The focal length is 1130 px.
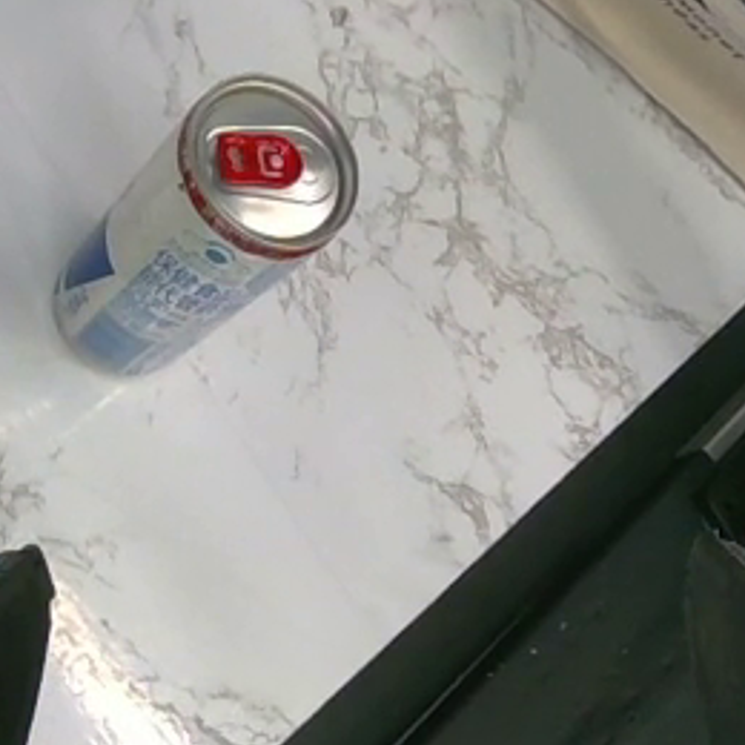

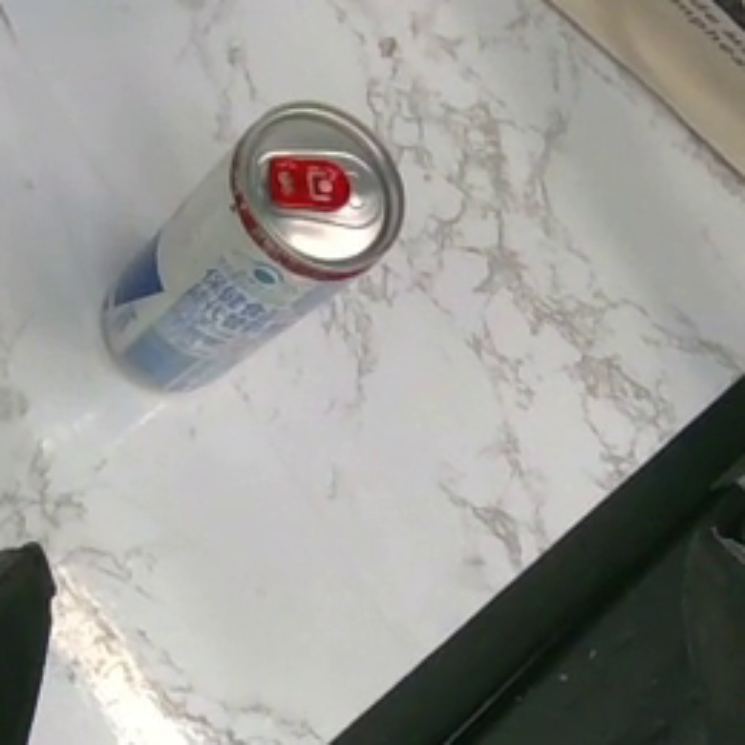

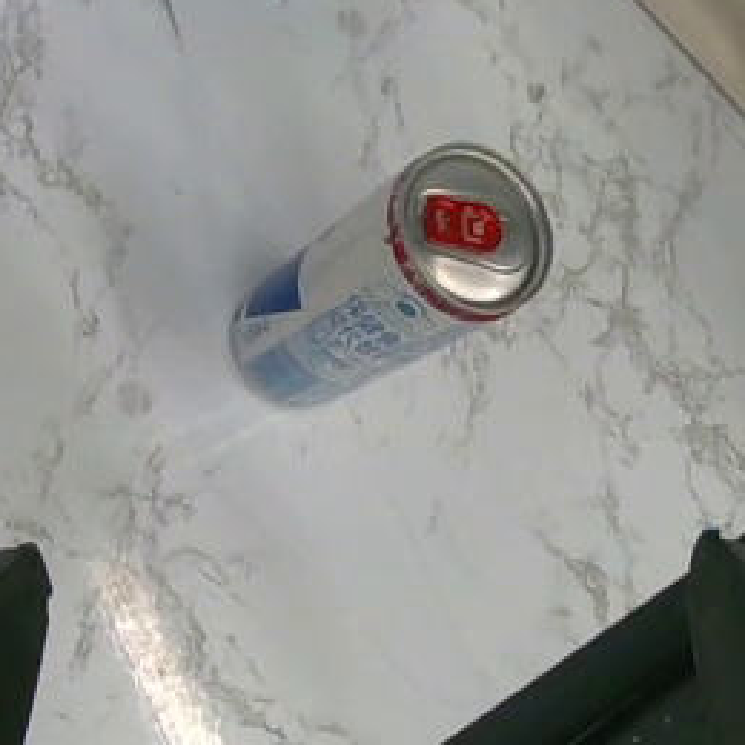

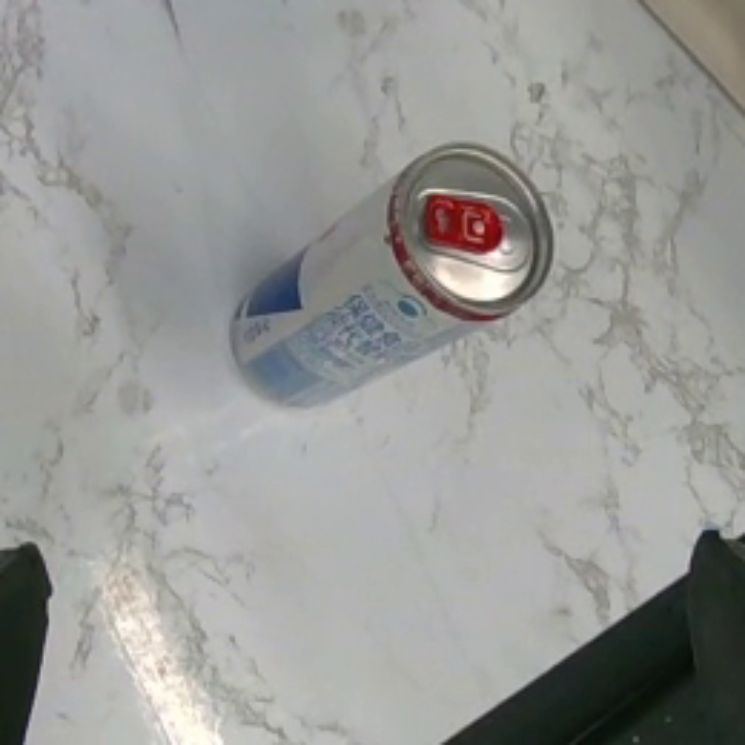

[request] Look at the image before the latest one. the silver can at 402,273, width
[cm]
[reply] 5.0 cm
